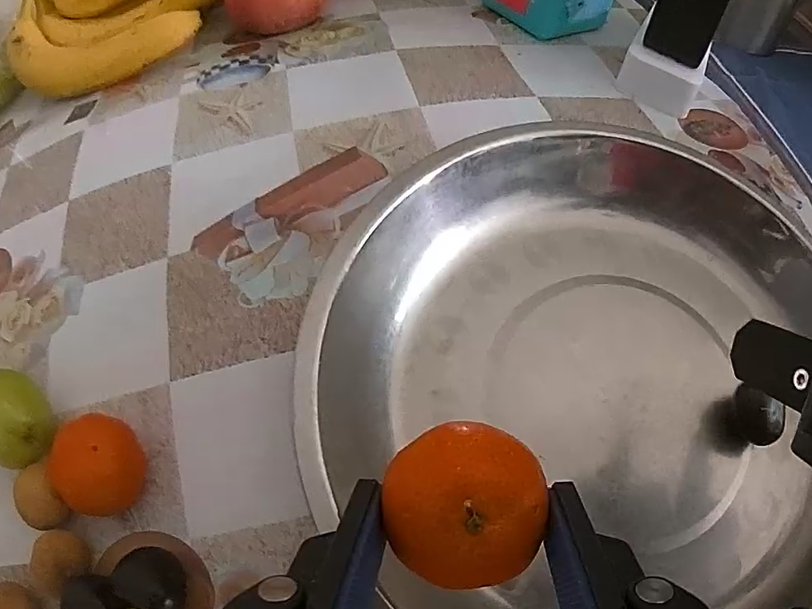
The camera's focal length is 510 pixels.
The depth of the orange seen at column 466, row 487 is 4.0 inches.
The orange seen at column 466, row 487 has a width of 1.4 inches.
